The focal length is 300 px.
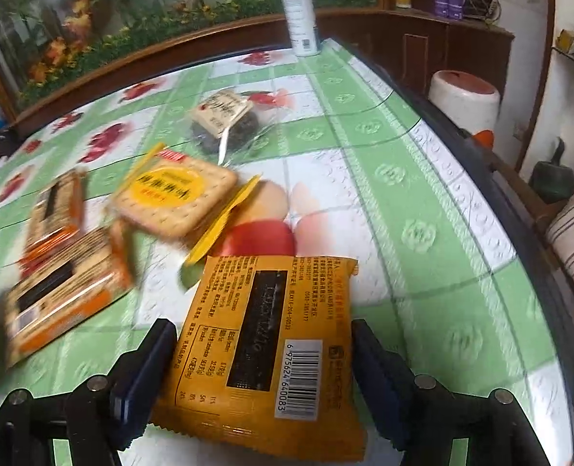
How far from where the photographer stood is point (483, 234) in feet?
0.474

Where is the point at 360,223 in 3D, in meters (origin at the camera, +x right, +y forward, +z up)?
(0.044, 0.175, 0.006)

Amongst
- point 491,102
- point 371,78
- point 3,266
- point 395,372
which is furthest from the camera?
point 491,102

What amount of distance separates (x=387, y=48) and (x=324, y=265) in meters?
1.248

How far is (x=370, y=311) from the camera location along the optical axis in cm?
13.7

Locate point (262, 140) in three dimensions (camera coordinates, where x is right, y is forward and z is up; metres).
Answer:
(-0.021, 0.252, 0.081)

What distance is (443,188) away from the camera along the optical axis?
0.578ft

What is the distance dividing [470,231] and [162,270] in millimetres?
186

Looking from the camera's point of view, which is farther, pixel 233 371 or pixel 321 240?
pixel 321 240

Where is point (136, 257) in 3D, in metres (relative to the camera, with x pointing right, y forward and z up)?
(-0.099, 0.178, -0.016)

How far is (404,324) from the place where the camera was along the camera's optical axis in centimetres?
13.0

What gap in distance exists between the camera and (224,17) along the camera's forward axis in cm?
91.2

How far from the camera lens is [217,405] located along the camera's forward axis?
3.26 inches

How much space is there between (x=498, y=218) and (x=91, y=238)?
258mm

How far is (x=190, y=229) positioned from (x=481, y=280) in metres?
0.165

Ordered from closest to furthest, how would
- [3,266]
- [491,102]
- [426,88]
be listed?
[3,266]
[491,102]
[426,88]

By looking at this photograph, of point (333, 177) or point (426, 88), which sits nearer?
point (333, 177)

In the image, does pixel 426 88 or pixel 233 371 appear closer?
pixel 233 371

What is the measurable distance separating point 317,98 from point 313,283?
9.47 inches

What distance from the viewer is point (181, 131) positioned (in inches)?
11.43

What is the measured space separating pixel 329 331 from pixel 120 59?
4.294ft

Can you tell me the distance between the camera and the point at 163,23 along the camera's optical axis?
897mm

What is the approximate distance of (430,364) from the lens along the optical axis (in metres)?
0.115
